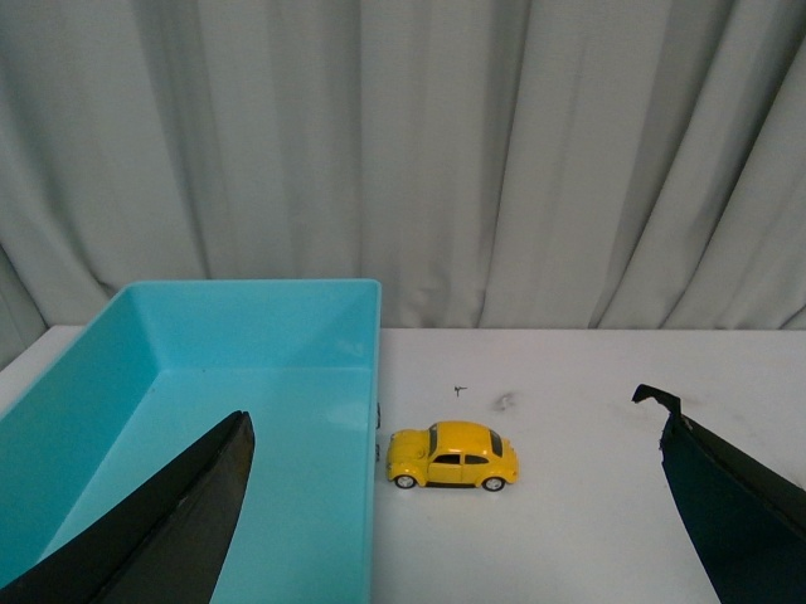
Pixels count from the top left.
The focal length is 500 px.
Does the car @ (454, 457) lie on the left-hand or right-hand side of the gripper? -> Right.
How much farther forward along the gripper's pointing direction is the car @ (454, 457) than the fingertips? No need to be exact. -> 8 in.
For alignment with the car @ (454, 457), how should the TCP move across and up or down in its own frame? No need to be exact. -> 1 in right, then 9 in down.
